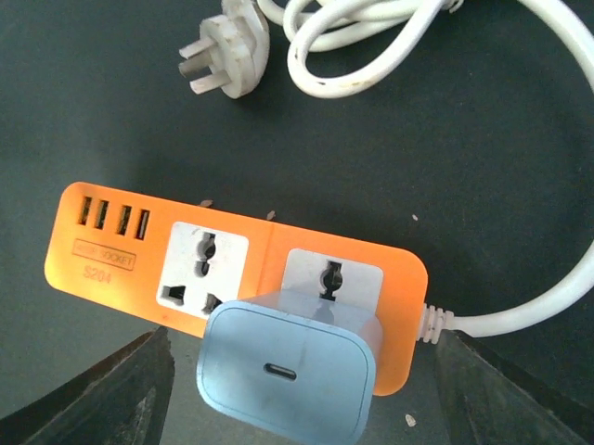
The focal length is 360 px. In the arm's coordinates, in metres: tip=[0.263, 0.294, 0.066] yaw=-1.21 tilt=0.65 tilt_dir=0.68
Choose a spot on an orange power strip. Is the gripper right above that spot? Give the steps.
Orange power strip: pixel (109, 235)
Where the gripper would land: (303, 349)
Offset right in the image ≈ -0.089 m
Offset up in the image ≈ 0.036 m
Image right, in the arm's axes = (cos(yaw), sin(yaw)) = (cos(-1.21), sin(-1.21)) = (0.353, -0.936)
Image up, in the arm's axes = (-sin(yaw), cos(yaw)) = (0.936, 0.353)
Move = offset right × image right + offset up × image up = -0.089 × (0.353, -0.936) + 0.036 × (0.936, 0.353) = (0.002, 0.096) m
Goal = tip + move = (0.263, 0.294) + (0.002, 0.096) = (0.265, 0.390) m
Length of the move = √(0.002² + 0.096²) = 0.096 m
Lined up (within 0.02 m)? 0.096 ≥ 0.02, so no
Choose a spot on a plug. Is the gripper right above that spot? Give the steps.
Plug: pixel (232, 46)
Where the gripper would land: (303, 349)
Offset right in the image ≈ -0.037 m
Offset up in the image ≈ 0.114 m
Image right, in the arm's axes = (cos(yaw), sin(yaw)) = (cos(-1.21), sin(-1.21)) = (0.353, -0.936)
Image up, in the arm's axes = (-sin(yaw), cos(yaw)) = (0.936, 0.353)
Move = offset right × image right + offset up × image up = -0.037 × (0.353, -0.936) + 0.114 × (0.936, 0.353) = (0.094, 0.075) m
Goal = tip + move = (0.263, 0.294) + (0.094, 0.075) = (0.357, 0.369) m
Length of the move = √(0.094² + 0.075²) = 0.120 m
Lined up (within 0.02 m)? 0.120 ≥ 0.02, so no
